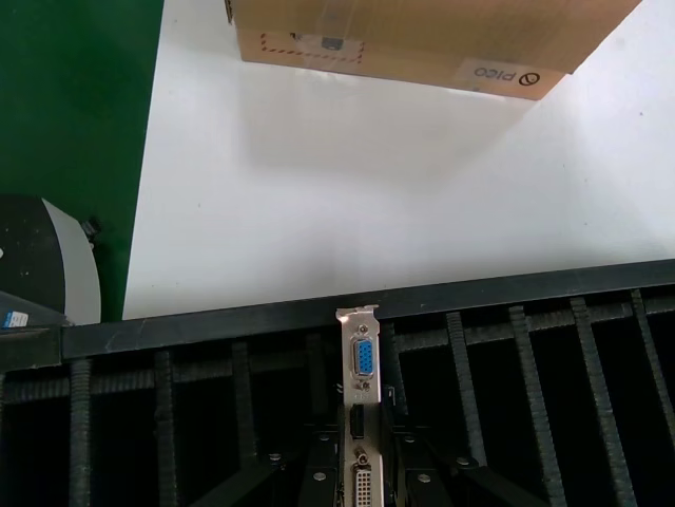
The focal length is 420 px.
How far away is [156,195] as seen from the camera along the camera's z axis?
34.2cm

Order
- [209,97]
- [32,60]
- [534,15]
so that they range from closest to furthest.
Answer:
1. [534,15]
2. [209,97]
3. [32,60]

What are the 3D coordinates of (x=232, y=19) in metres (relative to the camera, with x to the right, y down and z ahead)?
(-0.089, -0.197, 0.342)

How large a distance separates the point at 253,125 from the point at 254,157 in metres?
0.032

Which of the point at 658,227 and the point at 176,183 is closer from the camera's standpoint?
the point at 176,183

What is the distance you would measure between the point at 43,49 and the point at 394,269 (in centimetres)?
112.4

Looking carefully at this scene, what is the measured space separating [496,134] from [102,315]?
855mm

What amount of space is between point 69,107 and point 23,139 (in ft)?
0.412

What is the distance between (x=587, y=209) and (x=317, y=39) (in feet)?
0.959

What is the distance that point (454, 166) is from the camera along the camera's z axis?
1.247 ft

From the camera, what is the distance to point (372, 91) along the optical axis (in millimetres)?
387

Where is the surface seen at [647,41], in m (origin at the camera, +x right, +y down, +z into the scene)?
(0.333, -0.232, 0.442)

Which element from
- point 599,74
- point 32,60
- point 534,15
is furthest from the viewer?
point 32,60

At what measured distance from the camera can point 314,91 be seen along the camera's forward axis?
38.0 cm

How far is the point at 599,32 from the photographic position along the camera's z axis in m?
0.320

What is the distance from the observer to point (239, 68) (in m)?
0.376

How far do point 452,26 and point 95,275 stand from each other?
77.1 cm

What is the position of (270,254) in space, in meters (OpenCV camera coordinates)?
(-0.057, -0.002, 0.342)

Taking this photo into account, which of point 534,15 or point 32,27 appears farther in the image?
point 32,27

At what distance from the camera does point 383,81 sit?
39.0 cm

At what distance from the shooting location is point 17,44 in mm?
987

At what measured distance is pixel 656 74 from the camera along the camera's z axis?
434 mm

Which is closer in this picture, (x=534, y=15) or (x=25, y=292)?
(x=534, y=15)
